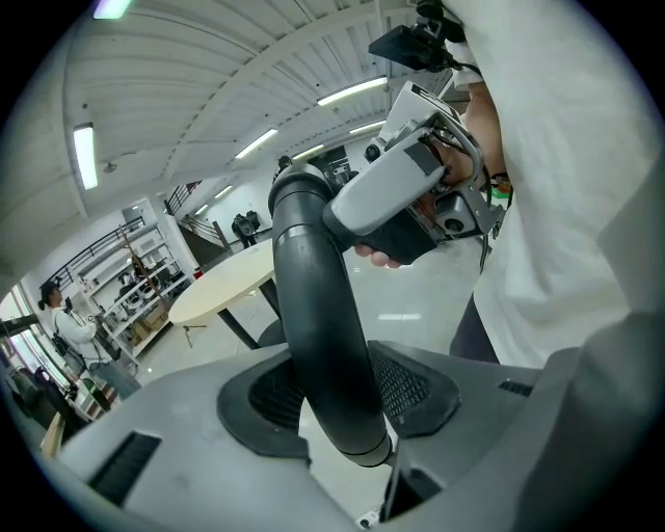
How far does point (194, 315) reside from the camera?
50.1cm

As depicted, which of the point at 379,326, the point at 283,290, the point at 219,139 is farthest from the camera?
the point at 219,139

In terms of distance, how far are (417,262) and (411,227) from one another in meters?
1.73

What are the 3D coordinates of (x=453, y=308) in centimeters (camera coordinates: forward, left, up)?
(100.9, -88.8, -31.6)

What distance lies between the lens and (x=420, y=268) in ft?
5.04

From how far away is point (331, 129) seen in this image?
404.9 centimetres

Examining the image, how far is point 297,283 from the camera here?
8.9cm

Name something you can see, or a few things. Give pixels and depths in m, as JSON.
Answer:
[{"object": "cuff", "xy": [326, 342], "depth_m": 0.080}]

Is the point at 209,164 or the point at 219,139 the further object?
the point at 209,164

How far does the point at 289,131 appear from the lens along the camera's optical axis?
3.25 m

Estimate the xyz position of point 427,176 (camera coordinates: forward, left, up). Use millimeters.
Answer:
(72, -50, 49)

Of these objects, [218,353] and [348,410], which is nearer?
[348,410]

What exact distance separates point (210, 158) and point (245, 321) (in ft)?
12.41

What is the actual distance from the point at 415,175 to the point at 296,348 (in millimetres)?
116

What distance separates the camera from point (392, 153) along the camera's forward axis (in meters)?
0.07

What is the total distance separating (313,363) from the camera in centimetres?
7.9

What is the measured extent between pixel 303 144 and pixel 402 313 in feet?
18.68

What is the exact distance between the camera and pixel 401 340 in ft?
3.16
